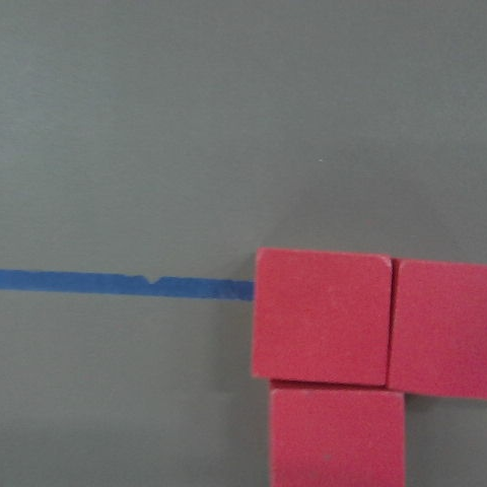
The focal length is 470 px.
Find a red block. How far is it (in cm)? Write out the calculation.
Pixel: (462, 319)
Edges: (454, 396), (466, 263)
Size in the image = √((466 - 454)² + (396 - 263)²) = 134 px
True size ≈ 4.5 cm
Distance = focal length × true size / size in the image = 470 × 4.5 / 134 = 15.8 cm
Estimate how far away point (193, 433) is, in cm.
20.5
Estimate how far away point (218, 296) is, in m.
0.204
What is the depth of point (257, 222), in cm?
20.4
